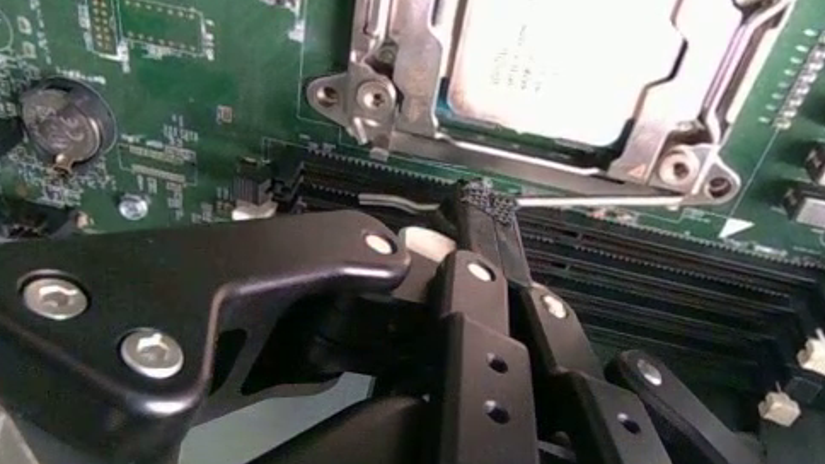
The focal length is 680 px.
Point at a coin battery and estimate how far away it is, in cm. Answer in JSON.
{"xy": [60, 120], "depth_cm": 16.8}
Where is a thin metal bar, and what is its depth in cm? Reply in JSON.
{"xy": [611, 202], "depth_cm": 16.1}
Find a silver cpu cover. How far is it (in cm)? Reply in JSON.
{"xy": [391, 21], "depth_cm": 14.0}
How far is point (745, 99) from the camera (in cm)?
14.4
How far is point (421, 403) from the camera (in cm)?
8.7
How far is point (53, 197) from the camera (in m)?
0.19
